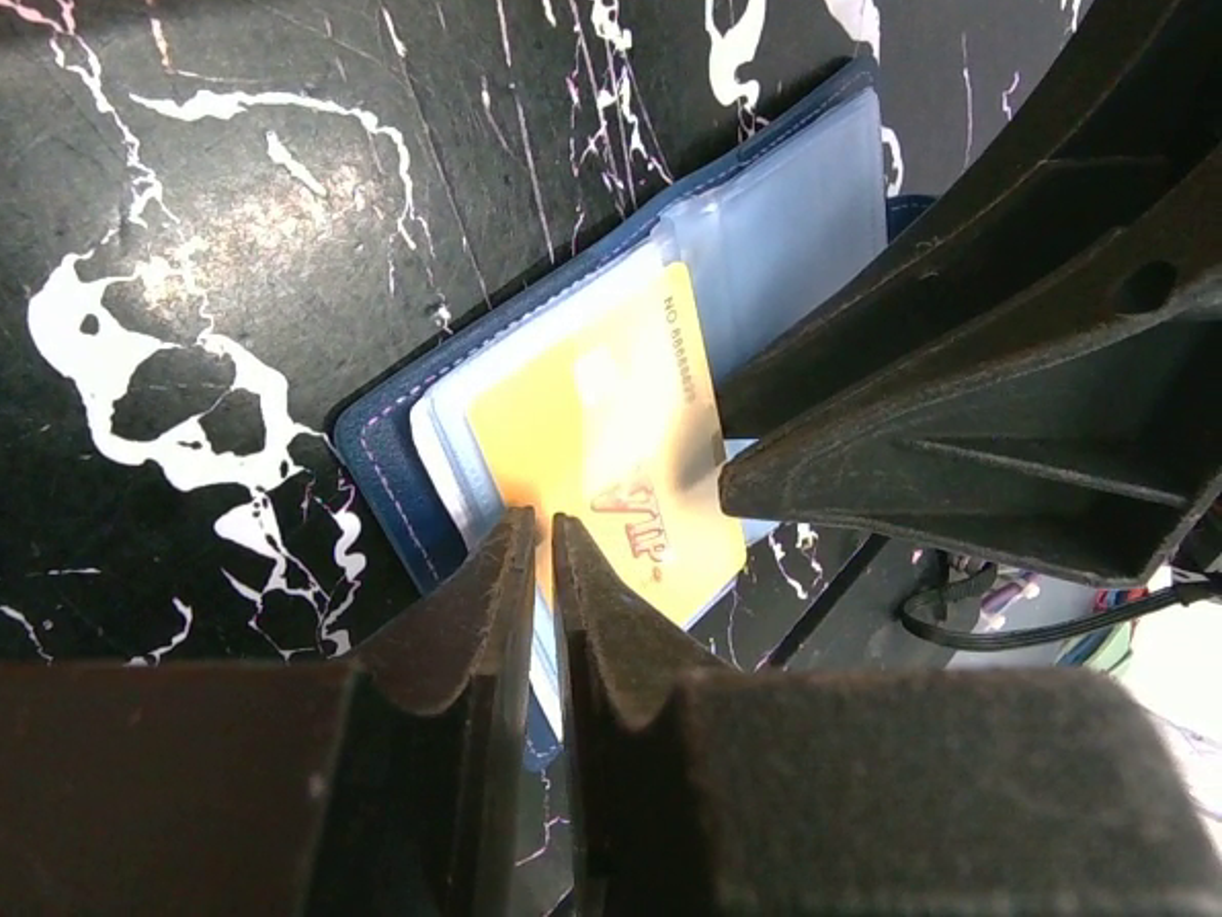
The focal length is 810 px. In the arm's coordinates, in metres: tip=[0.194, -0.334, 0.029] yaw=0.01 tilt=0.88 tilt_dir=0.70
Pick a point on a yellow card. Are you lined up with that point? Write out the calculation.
Yellow card: pixel (599, 433)
Going straight down, the gripper lands at: (540, 529)
Gap right in the picture: about 0.017 m
Gap up in the picture: about 0.014 m
Picture right, in the arm's axes = (cos(yaw), sin(yaw)) = (cos(0.01), sin(0.01)) = (1.000, 0.010)
Picture up, in the arm's axes = (-sin(yaw), cos(yaw)) = (-0.010, 1.000)
Move = gap right * picture right + gap up * picture up = 0.017 * (1.000, 0.010) + 0.014 * (-0.010, 1.000) = (0.017, 0.014) m
Goal = tip + move = (0.194, -0.334) + (0.017, 0.014) = (0.211, -0.320) m
Length of the move = sqrt(0.017^2 + 0.014^2) = 0.022 m
Lined up (within 0.02 m)? 0.022 >= 0.02, so no
